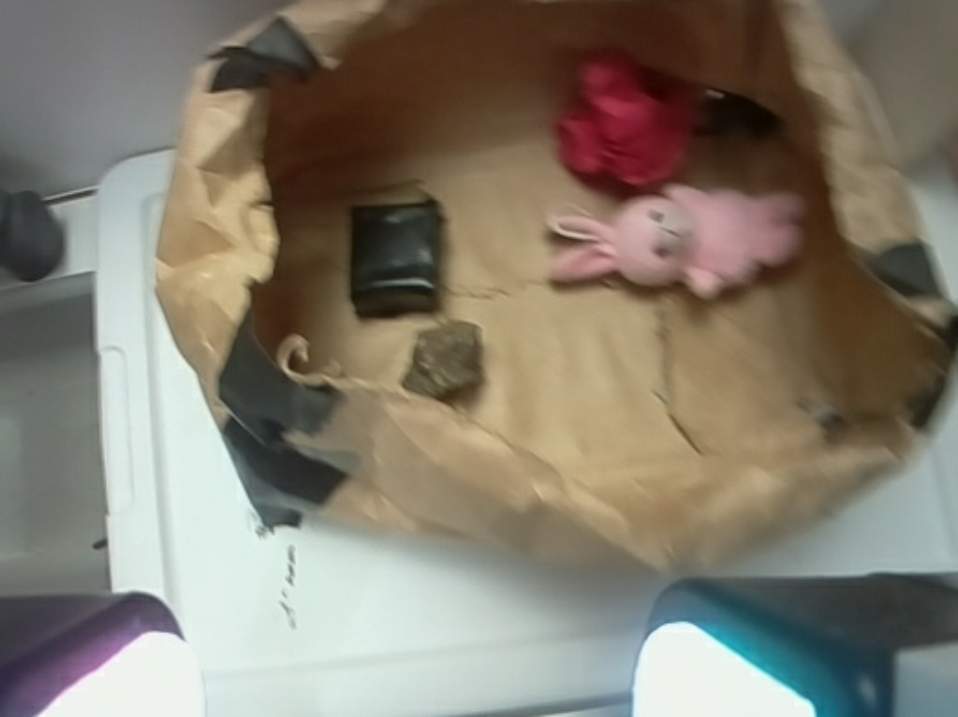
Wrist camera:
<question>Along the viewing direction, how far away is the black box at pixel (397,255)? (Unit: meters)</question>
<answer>approx. 0.271 meters</answer>
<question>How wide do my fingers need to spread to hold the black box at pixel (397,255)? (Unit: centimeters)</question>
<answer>approx. 4.2 centimeters</answer>
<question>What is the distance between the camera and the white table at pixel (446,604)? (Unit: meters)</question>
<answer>approx. 0.268 meters</answer>
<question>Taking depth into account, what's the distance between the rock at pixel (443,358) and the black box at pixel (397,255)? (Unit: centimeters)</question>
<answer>approx. 5.3 centimeters</answer>
